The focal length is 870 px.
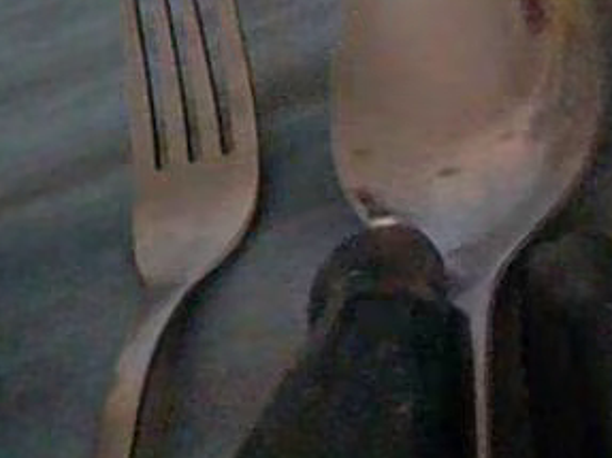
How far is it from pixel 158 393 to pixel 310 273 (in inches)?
0.94

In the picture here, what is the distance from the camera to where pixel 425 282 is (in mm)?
91

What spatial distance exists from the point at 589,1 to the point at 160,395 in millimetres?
77

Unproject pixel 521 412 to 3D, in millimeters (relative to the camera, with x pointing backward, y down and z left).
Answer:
(-96, 20, -24)

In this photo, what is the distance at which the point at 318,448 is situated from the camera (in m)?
0.06

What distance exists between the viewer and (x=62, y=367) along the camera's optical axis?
0.393ft

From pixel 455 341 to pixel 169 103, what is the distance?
7.9cm

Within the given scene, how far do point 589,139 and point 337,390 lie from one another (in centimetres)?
5.6

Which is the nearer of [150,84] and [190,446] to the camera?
[190,446]

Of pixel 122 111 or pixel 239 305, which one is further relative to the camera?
pixel 122 111

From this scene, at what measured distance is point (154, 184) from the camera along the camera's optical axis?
5.19 inches

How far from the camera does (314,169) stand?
0.395 ft

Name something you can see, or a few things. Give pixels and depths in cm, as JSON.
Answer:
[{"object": "spoon", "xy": [461, 62], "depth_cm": 11.6}, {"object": "fork", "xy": [182, 148], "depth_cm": 13.4}]

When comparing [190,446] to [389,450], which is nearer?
[389,450]

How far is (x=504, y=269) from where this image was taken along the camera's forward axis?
0.344 ft

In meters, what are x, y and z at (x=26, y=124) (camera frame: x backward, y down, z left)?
(-0.156, -0.018, 0.048)

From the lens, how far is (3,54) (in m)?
0.17

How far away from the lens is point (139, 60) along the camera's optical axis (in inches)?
5.98
